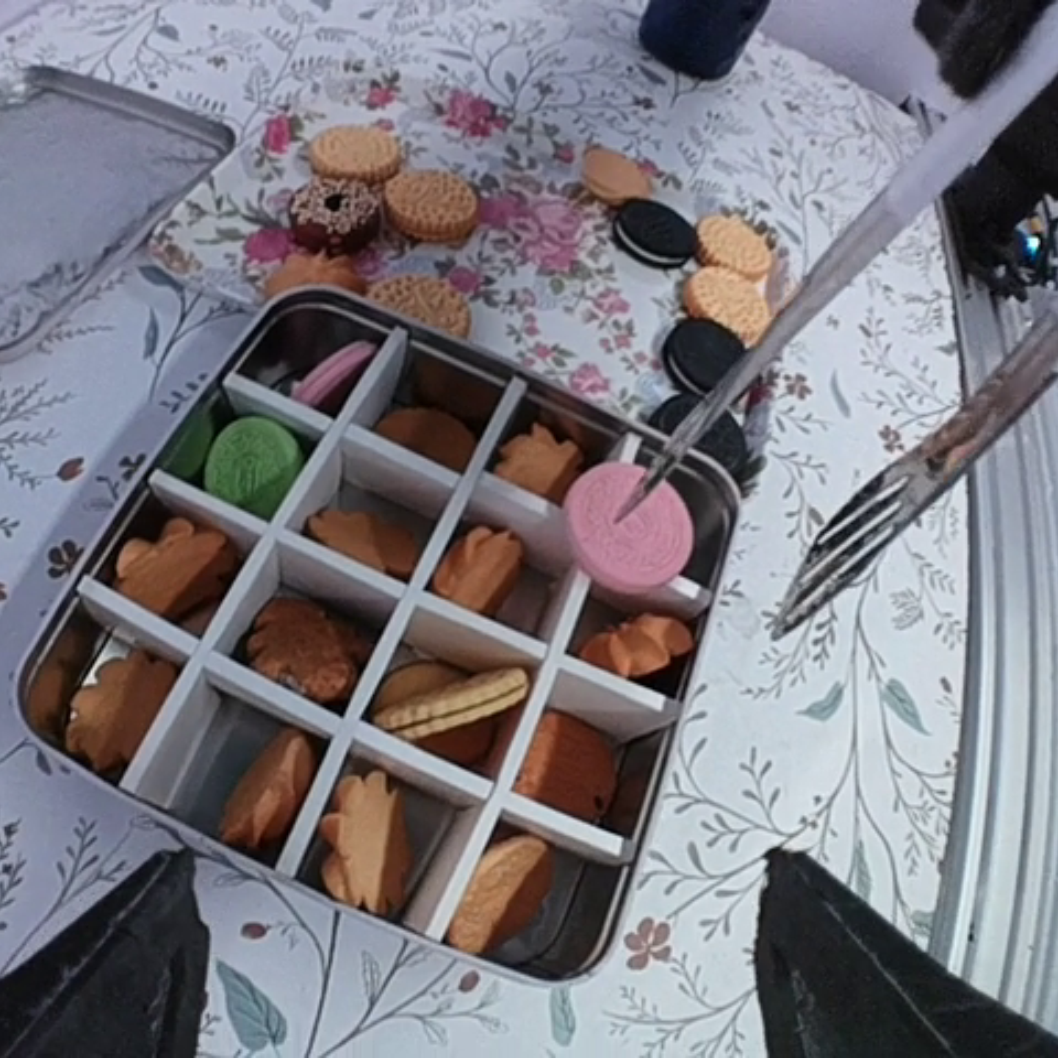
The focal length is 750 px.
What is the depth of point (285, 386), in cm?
26.4
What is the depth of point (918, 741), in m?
0.286
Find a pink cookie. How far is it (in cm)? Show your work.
Pixel: (640, 552)
Edge pixels: (598, 466), (658, 586)
Apparent size = sqrt((658 - 598)^2 + (586 - 466)^2) = 134 px
Physical size ≈ 4.4 cm
Depth = focal length * physical size / apparent size = 750 * 4.4 / 134 = 24.6 cm
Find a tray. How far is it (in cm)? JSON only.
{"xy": [23, 199], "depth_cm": 31.8}
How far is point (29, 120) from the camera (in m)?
0.346
